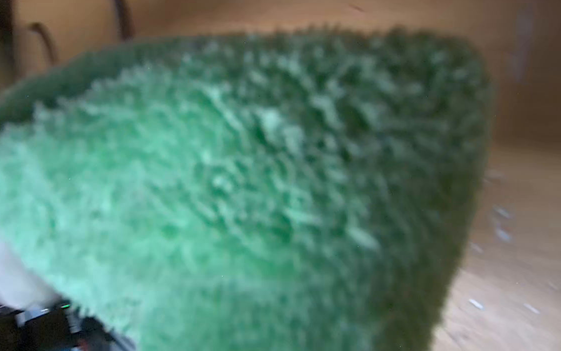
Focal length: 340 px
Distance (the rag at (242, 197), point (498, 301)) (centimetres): 18.5
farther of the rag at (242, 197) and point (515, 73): point (515, 73)
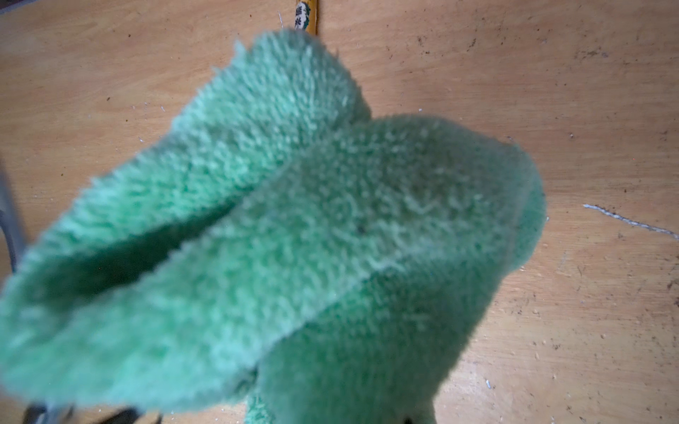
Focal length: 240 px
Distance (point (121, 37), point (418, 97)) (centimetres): 44.2
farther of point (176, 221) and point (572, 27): point (572, 27)
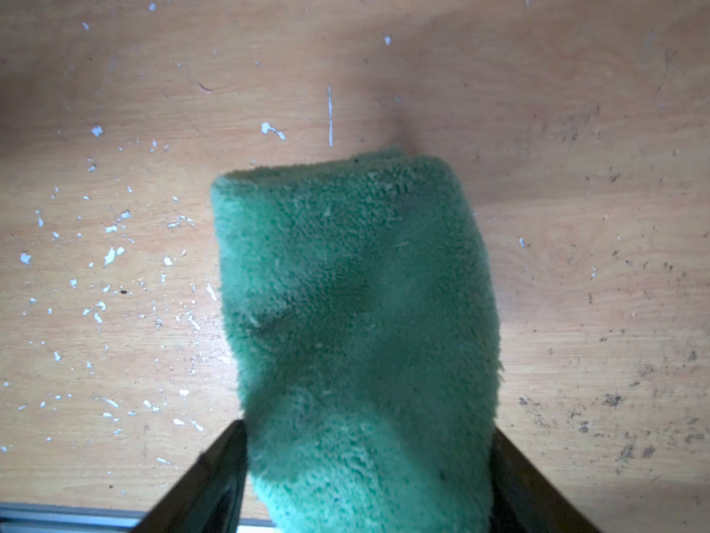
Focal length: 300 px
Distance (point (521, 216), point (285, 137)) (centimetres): 15.4
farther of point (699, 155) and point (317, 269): point (699, 155)
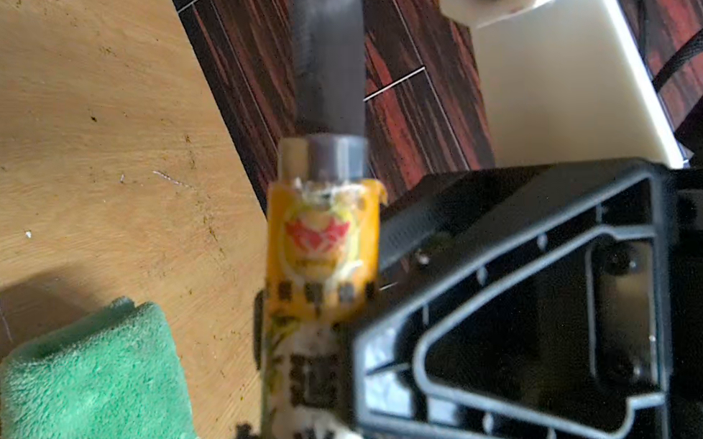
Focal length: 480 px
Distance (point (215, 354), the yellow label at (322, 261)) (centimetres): 37.7
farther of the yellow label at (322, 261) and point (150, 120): point (150, 120)
